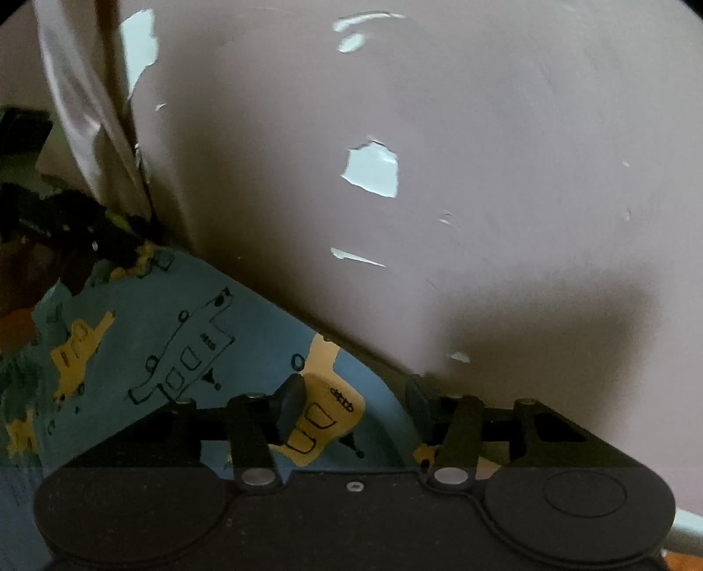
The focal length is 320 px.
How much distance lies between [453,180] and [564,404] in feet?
0.391

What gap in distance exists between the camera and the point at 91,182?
0.283 metres

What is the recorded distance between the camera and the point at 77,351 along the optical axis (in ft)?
0.597

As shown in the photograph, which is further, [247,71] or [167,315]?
[167,315]

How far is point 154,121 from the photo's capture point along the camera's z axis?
24.3 centimetres

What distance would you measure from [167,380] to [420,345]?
0.146m

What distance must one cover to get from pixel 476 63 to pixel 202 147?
8.32 inches

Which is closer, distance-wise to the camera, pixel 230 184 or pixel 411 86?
pixel 411 86

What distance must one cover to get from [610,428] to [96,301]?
35.5cm

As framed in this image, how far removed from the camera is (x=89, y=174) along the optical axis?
0.278 m

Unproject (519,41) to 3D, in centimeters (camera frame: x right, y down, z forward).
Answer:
(5.0, -8.0, 6.7)

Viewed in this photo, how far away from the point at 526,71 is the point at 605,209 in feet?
0.167

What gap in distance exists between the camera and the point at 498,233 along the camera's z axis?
4.56 inches

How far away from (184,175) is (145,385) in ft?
0.648

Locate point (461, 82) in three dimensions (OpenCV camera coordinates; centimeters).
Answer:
(3.6, -7.4, 8.9)

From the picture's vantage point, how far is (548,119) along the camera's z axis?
0.256 ft

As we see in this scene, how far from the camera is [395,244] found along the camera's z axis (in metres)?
0.155

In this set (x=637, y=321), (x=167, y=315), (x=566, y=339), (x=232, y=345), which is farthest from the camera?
(x=167, y=315)

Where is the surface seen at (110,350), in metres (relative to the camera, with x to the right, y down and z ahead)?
(-0.168, 0.033, 0.179)

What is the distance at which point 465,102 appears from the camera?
9.3cm

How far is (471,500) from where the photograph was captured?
0.153 feet

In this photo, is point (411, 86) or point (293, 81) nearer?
point (411, 86)

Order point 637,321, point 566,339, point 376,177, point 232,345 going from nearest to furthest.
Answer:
point 637,321, point 566,339, point 376,177, point 232,345
